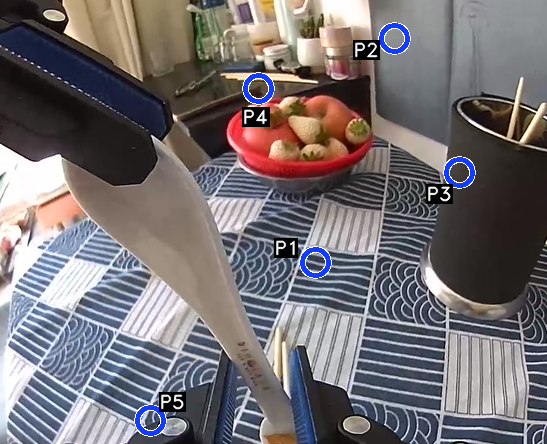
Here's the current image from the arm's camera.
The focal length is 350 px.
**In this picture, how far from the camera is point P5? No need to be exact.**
23 cm

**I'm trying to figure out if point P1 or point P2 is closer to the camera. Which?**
Point P1

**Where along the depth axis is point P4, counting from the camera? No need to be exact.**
60 cm

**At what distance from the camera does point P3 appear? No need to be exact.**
23 cm

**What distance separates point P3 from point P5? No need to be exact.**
30 cm

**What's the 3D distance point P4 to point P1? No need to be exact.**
38 cm

